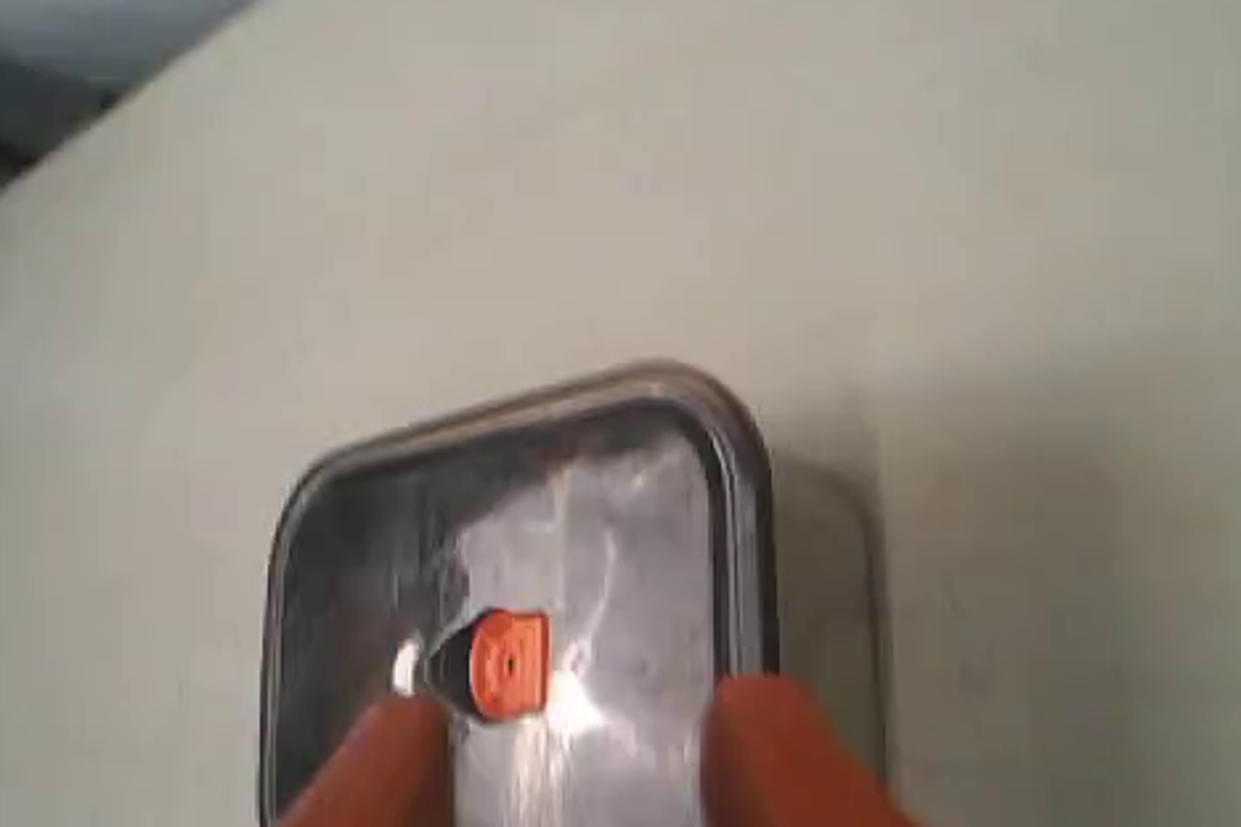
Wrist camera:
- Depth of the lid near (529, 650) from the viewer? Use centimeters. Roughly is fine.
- 36 centimeters from the camera.
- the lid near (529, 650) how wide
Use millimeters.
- It's about 31 millimeters across.
